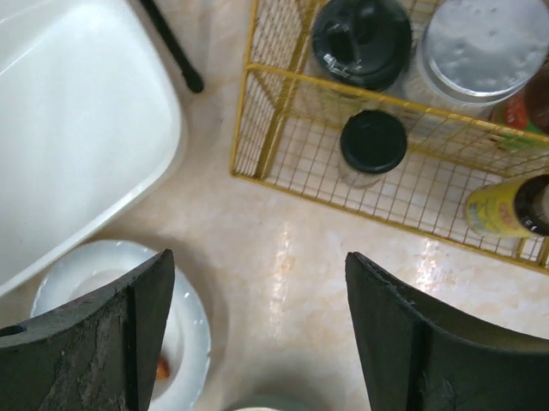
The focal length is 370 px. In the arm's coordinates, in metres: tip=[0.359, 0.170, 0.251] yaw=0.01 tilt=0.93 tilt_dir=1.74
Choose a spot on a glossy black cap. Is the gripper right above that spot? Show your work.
Glossy black cap: at (374, 141)
Spot straight below the gripper: (309, 238)
Offset right in the image ≈ 0.053 m
Offset up in the image ≈ 0.066 m
Image right, in the arm's axes = (cos(yaw), sin(yaw)) = (cos(0.01), sin(0.01)) = (1.000, 0.010)
Image up, in the arm's axes = (-sin(yaw), cos(yaw)) = (-0.010, 1.000)
Move = offset right × image right + offset up × image up = 0.053 × (1.000, 0.010) + 0.066 × (-0.010, 1.000) = (0.052, 0.067) m
Target = tip + move = (0.359, 0.170) + (0.052, 0.067) = (0.411, 0.237) m
Length of the move = √(0.052² + 0.067²) = 0.085 m
Lined up (within 0.02 m)? 0.085 ≥ 0.02, so no
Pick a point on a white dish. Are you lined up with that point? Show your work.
White dish: at (101, 260)
Spot straight below the gripper: (309, 238)
Offset right in the image ≈ -0.212 m
Offset up in the image ≈ -0.025 m
Image right, in the arm's axes = (cos(yaw), sin(yaw)) = (cos(0.01), sin(0.01)) = (1.000, 0.010)
Image up, in the arm's axes = (-sin(yaw), cos(yaw)) = (-0.010, 1.000)
Move = offset right × image right + offset up × image up = -0.212 × (1.000, 0.010) + (-0.025) × (-0.010, 1.000) = (-0.212, -0.027) m
Target = tip + move = (0.359, 0.170) + (-0.212, -0.027) = (0.147, 0.143) m
Length of the move = √((-0.212)² + (-0.027)²) = 0.214 m
Lined up (within 0.02 m)? 0.214 ≥ 0.02, so no
